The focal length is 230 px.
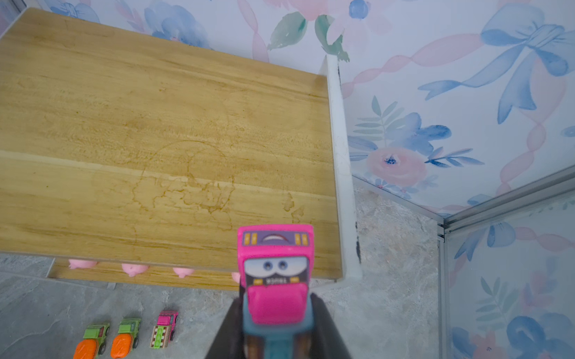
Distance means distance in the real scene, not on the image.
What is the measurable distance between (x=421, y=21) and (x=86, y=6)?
0.675 m

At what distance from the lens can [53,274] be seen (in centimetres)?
26.1

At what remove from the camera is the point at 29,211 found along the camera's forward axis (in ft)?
0.452

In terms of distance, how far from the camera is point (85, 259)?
13.9 cm

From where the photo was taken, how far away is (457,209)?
641 mm

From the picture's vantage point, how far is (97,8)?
0.492m

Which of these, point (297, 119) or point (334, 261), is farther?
point (297, 119)

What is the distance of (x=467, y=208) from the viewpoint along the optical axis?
627 millimetres

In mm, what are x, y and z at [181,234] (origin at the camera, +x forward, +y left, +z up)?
(155, 73, -35)

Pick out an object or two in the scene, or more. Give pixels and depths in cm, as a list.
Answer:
- top board (141, 132): 17.9 cm
- pink car (274, 258): 8.0 cm

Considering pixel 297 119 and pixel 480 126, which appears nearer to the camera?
pixel 297 119

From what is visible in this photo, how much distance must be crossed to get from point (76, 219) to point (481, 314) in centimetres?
71.8

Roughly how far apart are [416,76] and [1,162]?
1.696 ft

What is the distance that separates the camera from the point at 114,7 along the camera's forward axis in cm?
47.8

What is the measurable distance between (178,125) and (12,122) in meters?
0.111

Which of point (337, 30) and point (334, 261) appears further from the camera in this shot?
point (337, 30)

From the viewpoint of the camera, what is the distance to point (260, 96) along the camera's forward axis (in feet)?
0.744

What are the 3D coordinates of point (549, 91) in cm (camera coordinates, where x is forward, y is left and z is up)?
(37.5, -39.6, 12.5)
